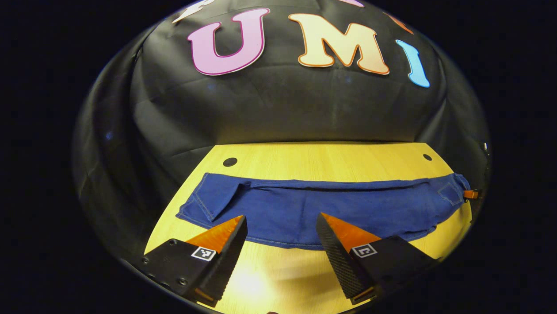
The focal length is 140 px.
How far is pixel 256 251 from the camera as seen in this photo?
0.596ft

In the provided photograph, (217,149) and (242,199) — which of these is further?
(217,149)

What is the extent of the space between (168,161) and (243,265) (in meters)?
0.553

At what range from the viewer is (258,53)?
9.12 inches

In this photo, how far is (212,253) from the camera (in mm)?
61

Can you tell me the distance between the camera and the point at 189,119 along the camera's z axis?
1.184 ft

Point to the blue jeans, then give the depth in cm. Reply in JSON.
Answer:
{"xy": [306, 210], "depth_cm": 24.7}

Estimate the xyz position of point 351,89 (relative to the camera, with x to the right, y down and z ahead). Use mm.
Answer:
(175, -185, 273)

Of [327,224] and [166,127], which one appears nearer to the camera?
[327,224]

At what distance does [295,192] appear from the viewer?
0.288 meters

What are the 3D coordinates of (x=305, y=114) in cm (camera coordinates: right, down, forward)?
(6.8, -12.0, 33.4)

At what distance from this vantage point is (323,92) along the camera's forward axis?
290 mm

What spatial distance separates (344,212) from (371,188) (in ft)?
0.312

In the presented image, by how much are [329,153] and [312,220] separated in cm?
23.5

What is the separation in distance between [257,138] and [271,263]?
35.3 cm

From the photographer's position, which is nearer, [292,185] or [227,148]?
[292,185]

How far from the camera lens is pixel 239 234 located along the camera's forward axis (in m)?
0.108

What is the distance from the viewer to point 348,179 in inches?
12.03

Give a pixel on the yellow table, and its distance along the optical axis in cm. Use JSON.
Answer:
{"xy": [315, 159], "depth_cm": 37.7}
